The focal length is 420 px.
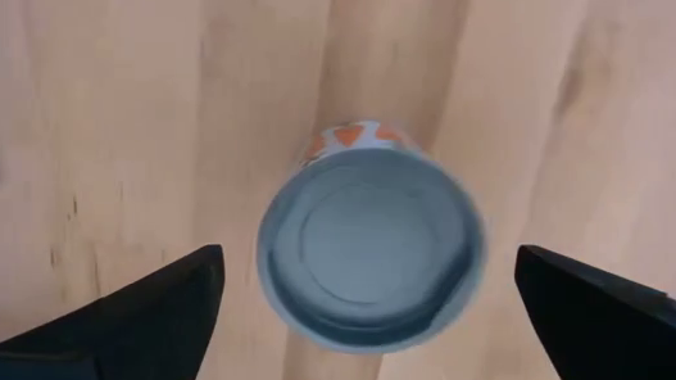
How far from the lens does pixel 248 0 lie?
0.486ft

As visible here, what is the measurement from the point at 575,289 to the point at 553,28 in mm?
108

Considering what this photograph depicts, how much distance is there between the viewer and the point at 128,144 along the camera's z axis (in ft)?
0.54

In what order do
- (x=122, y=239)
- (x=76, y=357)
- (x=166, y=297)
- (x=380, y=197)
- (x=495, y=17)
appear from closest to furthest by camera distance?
(x=76, y=357)
(x=166, y=297)
(x=380, y=197)
(x=495, y=17)
(x=122, y=239)

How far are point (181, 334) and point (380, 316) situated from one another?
58mm

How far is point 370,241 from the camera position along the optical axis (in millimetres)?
116

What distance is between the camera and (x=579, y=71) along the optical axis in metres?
0.16

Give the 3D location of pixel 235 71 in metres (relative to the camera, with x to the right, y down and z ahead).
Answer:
(-0.039, -0.045, 0.156)

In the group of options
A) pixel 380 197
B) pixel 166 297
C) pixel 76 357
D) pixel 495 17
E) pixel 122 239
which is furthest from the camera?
pixel 122 239

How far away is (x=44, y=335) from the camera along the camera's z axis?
0.06m

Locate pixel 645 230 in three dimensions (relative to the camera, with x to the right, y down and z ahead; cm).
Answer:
(13.2, 1.7, 17.6)

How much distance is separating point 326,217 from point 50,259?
0.14m

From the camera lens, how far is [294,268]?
11.6cm

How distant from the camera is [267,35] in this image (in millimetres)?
152

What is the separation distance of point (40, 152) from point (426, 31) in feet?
0.52

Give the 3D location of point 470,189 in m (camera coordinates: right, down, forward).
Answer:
(0.054, 0.000, 0.170)

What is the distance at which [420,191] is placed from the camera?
0.370 ft

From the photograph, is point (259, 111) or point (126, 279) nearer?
point (259, 111)

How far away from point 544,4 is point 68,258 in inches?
8.56

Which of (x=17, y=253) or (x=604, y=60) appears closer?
(x=604, y=60)

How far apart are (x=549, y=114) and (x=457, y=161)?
0.04 metres

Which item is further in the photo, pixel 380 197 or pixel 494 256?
pixel 494 256

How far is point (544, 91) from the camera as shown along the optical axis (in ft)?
0.52
